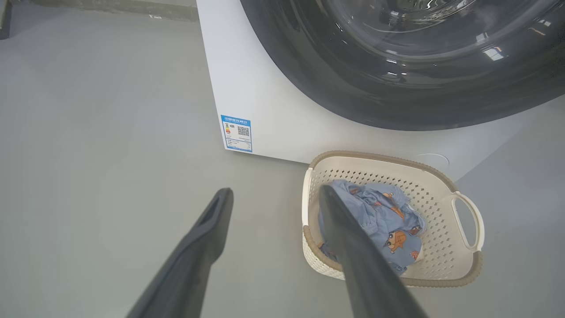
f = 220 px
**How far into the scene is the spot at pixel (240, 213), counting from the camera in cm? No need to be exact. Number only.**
47

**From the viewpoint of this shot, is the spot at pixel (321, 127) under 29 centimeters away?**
no

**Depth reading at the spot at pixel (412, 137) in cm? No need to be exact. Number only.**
42

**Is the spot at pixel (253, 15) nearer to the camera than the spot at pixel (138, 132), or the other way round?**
spot at pixel (253, 15)

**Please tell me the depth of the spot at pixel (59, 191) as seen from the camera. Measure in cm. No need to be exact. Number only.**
47

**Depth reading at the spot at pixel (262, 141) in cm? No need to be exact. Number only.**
50

